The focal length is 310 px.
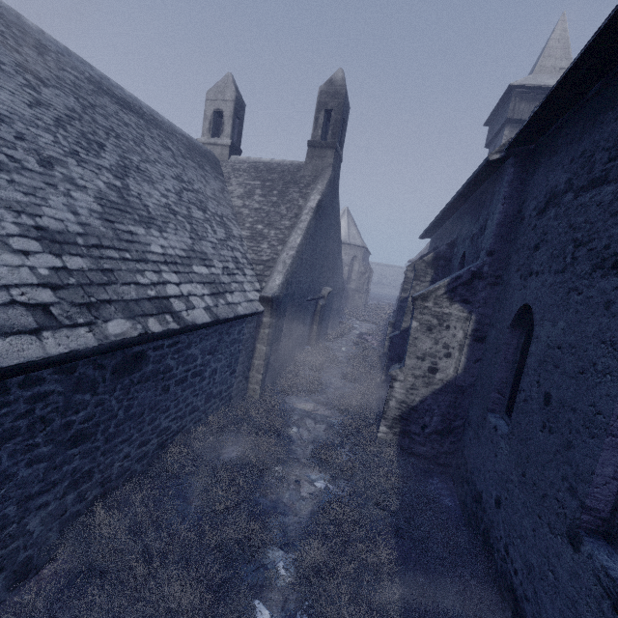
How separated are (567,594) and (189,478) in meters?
5.36

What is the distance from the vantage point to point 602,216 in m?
3.61

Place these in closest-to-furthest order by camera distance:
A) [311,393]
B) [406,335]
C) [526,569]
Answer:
[526,569], [311,393], [406,335]

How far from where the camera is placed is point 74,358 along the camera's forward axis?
11.6 feet

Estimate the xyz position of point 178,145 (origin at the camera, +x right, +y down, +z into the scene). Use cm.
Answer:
(-493, -617, 1165)

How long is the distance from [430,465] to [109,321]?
24.0 feet

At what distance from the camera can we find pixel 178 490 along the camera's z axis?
17.6ft

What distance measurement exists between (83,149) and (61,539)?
262 inches

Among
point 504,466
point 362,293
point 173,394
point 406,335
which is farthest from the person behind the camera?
point 362,293

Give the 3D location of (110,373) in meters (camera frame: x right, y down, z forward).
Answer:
(-2.75, 0.89, 4.28)

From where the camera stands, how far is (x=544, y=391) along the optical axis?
407cm

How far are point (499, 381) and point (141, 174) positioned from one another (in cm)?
914

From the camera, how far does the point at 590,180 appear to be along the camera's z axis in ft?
13.1

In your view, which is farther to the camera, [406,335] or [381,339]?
[381,339]

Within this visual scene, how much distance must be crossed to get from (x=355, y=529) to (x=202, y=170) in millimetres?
12456

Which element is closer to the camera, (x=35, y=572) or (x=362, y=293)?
(x=35, y=572)

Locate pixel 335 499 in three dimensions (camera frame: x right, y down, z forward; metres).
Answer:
(0.47, 3.35, 5.43)

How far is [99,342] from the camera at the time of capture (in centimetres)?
381

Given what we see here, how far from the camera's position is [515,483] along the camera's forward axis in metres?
4.34

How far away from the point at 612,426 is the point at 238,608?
14.2ft

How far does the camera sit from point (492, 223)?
6.63 metres

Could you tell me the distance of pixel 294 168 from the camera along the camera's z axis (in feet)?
47.5

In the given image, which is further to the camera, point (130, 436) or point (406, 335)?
point (406, 335)
